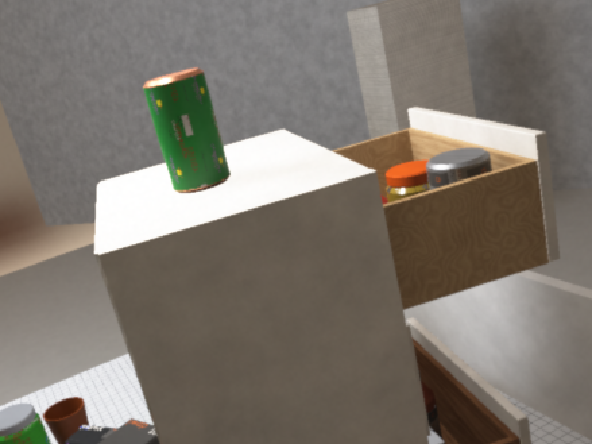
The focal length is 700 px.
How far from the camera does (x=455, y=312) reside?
1.247 metres

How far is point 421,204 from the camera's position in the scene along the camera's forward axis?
705mm

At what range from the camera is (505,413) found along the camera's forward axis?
2.715 feet

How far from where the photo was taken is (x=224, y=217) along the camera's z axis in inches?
24.81

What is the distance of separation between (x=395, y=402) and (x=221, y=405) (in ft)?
0.598

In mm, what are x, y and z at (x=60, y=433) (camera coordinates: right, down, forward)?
(-404, 363, 1159)

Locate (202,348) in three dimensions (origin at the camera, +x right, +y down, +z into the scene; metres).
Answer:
(-0.088, 0.120, 0.654)

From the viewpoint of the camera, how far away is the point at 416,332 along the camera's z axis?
3.478 ft

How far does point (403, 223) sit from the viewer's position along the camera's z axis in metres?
0.705

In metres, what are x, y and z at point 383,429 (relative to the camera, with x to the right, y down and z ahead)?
(0.091, 0.217, 0.728)

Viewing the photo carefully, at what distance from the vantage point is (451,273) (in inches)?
28.83

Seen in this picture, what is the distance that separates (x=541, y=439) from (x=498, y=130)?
472 mm

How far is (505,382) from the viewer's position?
3.885ft

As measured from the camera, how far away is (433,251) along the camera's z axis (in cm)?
72.1
